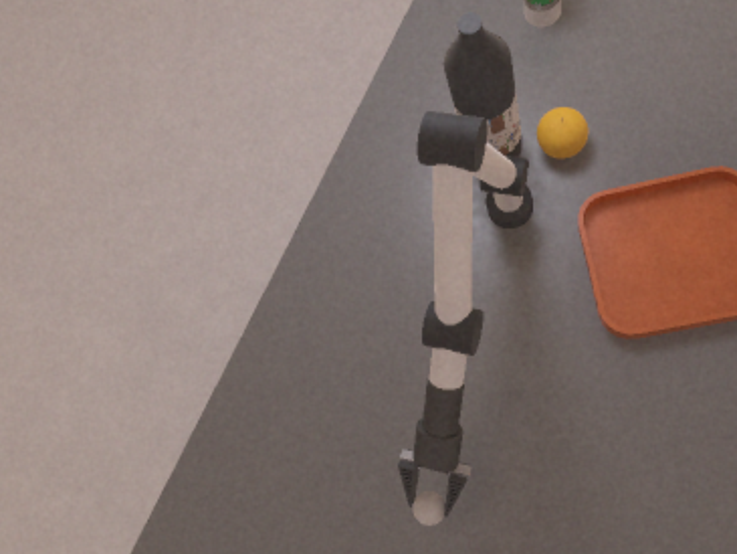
* **Distance (the tray at (677, 253), the spot at (410, 300)):** 39.1 cm
* **the tray at (677, 253) camera range:** 112.2 cm
* **distance to the spot at (81, 292) minus distance to the bottle at (485, 83):** 112.3 cm
* **range offset the spot at (689, 320) behind the spot at (427, 340):** 18.5 cm
* **the spot at (689, 207) range from camera:** 113.9 cm
* **the spot at (675, 302) z distance from camera:** 110.1 cm
